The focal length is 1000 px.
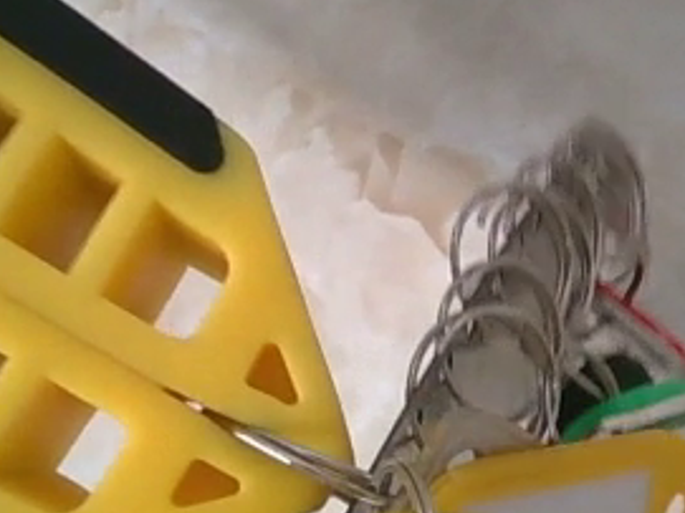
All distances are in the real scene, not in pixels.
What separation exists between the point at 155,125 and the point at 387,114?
0.653 feet

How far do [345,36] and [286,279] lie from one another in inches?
8.51

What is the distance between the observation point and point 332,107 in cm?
30.3

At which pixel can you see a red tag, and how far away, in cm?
(676,350), 22.9 cm

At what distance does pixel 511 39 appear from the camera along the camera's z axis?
0.927 ft

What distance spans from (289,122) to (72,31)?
8.38 inches

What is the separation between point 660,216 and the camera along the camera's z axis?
0.247 metres

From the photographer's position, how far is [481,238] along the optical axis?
26.8 centimetres

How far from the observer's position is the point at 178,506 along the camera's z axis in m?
0.101

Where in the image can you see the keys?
(478, 380)

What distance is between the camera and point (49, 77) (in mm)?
95

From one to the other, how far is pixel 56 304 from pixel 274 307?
2.2cm

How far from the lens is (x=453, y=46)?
29.0 centimetres

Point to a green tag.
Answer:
(655, 410)

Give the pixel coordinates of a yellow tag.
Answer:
(597, 509)

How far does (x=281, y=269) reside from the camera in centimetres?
10.5

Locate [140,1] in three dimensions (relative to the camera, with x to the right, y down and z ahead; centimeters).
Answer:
(-7.1, -9.0, 35.3)

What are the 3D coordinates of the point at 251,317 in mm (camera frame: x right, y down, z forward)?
(-9, 6, 103)
